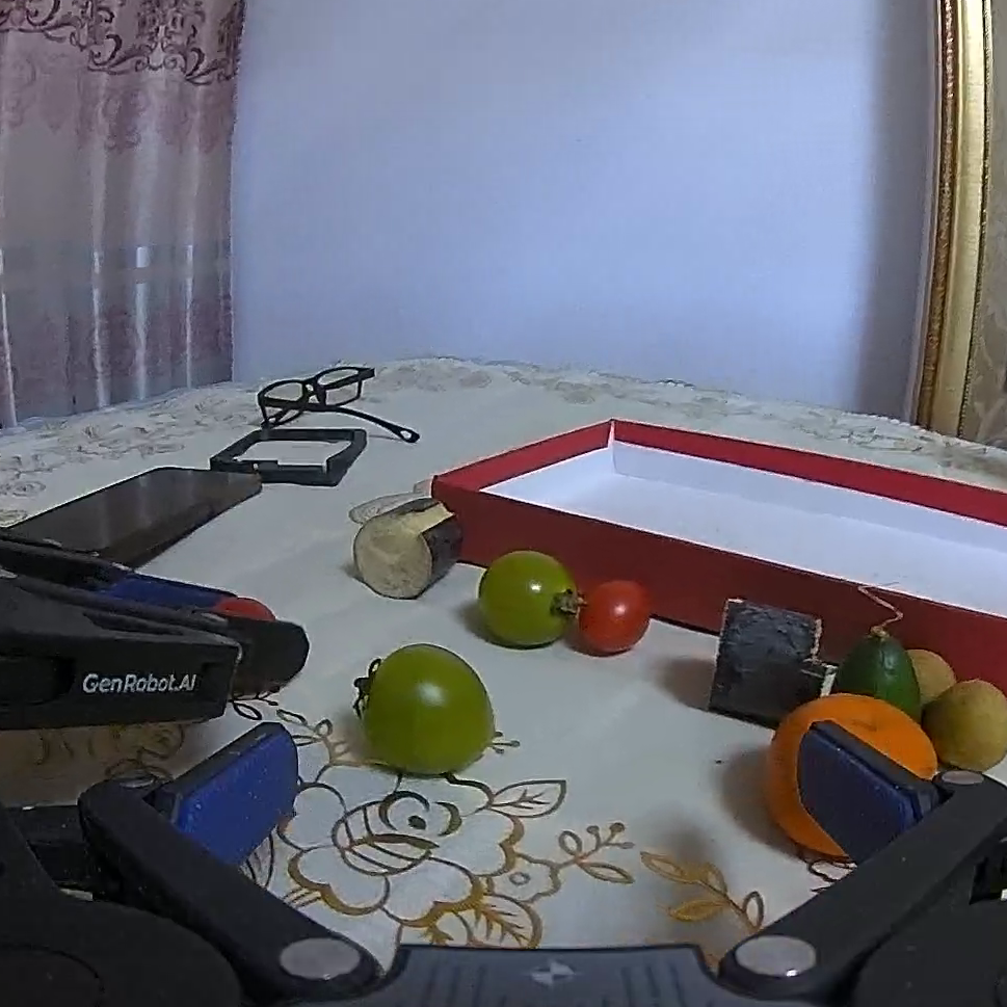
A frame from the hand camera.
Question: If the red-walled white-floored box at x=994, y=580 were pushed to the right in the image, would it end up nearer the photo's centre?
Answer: No.

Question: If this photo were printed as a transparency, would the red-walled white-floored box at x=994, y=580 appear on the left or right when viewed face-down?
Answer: Left.

